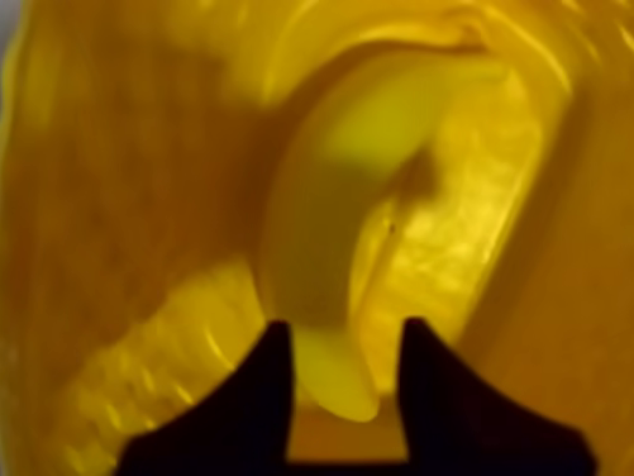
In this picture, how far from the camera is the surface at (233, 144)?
18.0 centimetres
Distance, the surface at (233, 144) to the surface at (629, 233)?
14.8 centimetres
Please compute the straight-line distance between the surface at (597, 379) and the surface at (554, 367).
2.0 centimetres
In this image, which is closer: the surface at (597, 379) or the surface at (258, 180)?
the surface at (597, 379)
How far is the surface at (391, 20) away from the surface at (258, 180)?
7.8 centimetres
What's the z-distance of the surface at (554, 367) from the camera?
16.4 centimetres
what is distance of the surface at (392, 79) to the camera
16.6 centimetres
